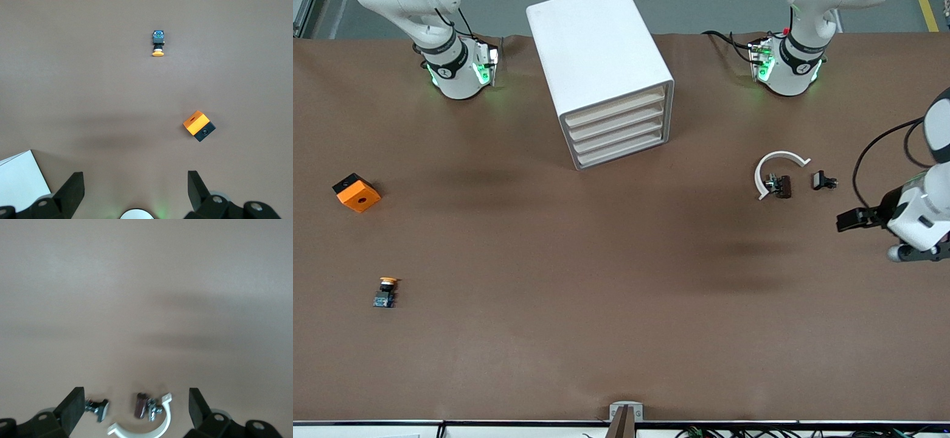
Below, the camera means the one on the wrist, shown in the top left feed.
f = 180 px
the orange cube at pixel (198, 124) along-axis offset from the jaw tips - 40.2cm
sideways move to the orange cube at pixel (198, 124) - right: 17.8cm
